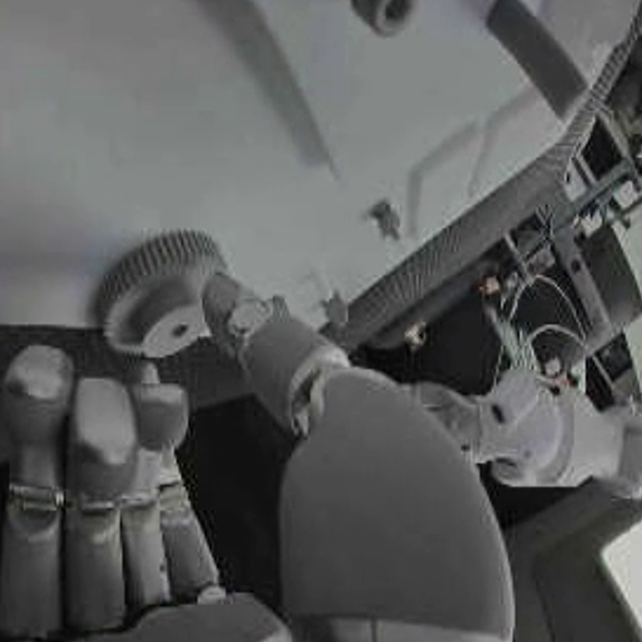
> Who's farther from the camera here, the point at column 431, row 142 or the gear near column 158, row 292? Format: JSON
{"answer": "point at column 431, row 142"}
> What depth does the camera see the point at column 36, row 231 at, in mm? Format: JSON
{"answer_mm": 68}
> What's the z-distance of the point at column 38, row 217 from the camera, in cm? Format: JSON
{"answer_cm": 6.6}
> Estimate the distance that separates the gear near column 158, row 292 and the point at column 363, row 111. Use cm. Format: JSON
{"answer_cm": 9.2}
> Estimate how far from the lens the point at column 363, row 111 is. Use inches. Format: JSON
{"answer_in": 4.3}
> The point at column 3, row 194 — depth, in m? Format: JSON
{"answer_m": 0.053}
